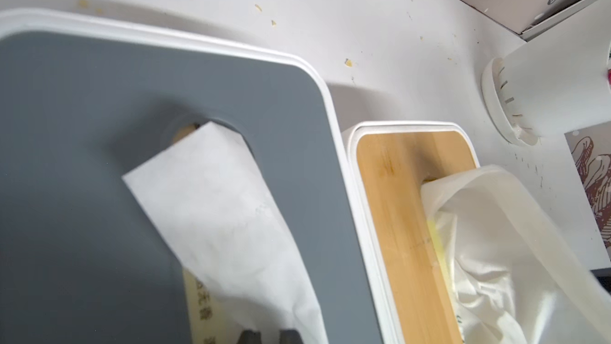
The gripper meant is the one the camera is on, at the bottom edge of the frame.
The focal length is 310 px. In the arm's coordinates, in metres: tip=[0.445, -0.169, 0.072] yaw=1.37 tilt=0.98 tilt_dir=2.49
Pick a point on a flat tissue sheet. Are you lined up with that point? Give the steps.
Flat tissue sheet: pixel (218, 227)
Spot straight below the gripper: (272, 342)
Error right in the picture ≈ -0.021 m
Error up in the picture ≈ 0.031 m
Picture right, in the arm's axes = (cos(yaw), sin(yaw)) = (cos(1.37), sin(1.37)) = (0.199, 0.980)
Picture up, in the arm's axes = (-sin(yaw), cos(yaw)) = (-0.980, 0.199)
Move = error right * picture right + error up * picture up = -0.021 * (0.199, 0.980) + 0.031 * (-0.980, 0.199) = (-0.035, -0.014) m
Target = tip + move = (0.445, -0.169) + (-0.035, -0.014) = (0.410, -0.183) m
Distance to move = sqrt((-0.035)^2 + (-0.014)^2) = 0.038 m
Lined up (within 0.02 m)? 0.038 >= 0.02, so no
